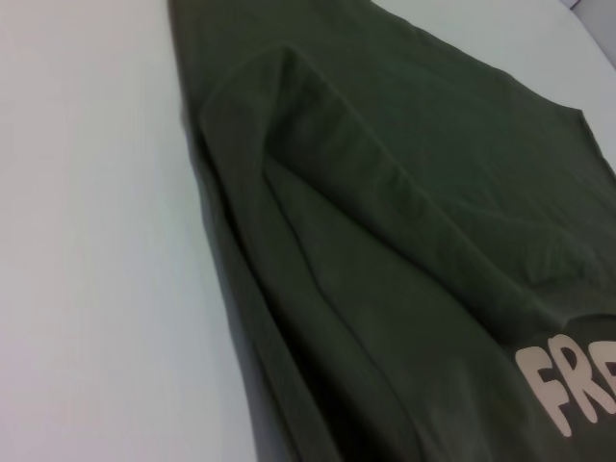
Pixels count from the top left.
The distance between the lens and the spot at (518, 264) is thirty-seven centimetres.
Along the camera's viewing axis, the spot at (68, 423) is sixteen centimetres out.
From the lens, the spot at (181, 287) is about twenty-one centimetres away.
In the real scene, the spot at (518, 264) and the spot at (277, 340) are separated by twenty-one centimetres, point to point.
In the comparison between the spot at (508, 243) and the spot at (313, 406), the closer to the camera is the spot at (313, 406).
